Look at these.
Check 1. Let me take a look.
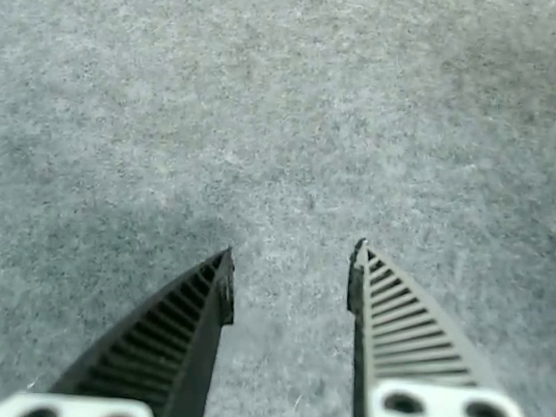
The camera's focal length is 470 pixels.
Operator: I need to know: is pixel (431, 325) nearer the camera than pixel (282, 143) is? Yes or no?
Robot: Yes
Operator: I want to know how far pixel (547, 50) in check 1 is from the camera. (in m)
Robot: ~0.253 m
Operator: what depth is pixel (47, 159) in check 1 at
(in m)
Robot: ~0.221 m
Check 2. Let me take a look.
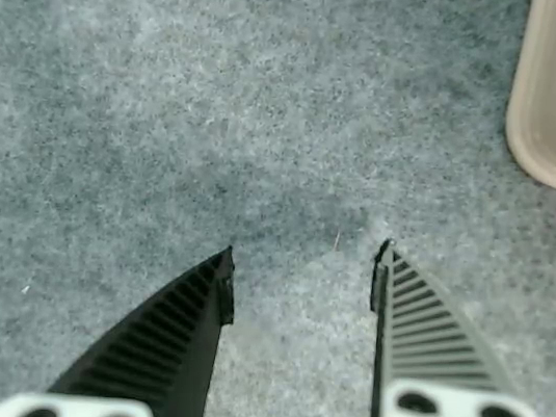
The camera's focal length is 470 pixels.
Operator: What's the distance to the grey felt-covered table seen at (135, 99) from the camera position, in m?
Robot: ~0.142 m
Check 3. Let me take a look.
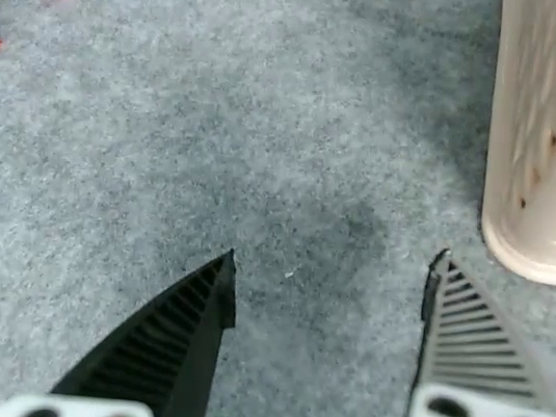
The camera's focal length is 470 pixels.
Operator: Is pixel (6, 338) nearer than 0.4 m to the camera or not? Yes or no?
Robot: Yes
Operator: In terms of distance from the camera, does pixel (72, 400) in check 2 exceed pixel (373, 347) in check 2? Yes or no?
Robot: No
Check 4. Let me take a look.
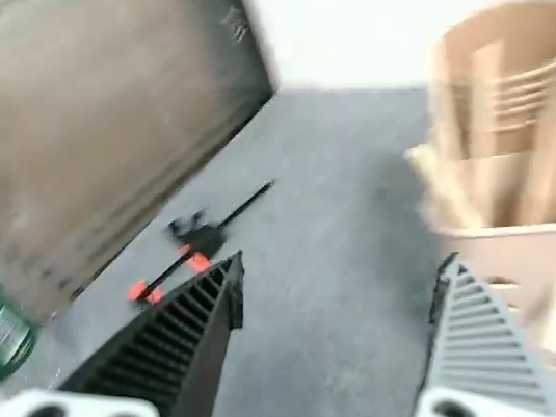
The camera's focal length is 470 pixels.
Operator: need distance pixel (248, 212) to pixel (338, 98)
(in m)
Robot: ~0.237 m
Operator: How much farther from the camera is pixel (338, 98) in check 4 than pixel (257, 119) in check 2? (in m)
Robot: 0.514 m
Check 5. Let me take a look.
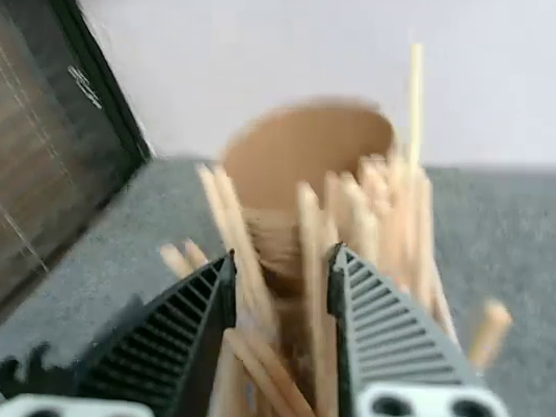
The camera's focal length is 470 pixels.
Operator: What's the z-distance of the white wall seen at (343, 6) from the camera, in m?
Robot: ~0.396 m
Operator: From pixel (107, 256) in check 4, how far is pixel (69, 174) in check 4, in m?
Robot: ~0.111 m
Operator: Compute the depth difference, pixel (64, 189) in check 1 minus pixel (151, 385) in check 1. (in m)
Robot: ~0.128 m
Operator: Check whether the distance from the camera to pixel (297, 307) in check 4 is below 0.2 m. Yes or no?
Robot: No
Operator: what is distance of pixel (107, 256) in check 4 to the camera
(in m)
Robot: ~0.587 m
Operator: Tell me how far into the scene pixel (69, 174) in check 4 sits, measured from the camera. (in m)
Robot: ~0.567 m
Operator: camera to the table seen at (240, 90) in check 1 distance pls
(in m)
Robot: ~0.240 m
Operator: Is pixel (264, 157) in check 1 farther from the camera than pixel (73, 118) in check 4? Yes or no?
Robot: No
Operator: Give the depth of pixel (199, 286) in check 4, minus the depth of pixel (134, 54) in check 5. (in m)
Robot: -0.411 m
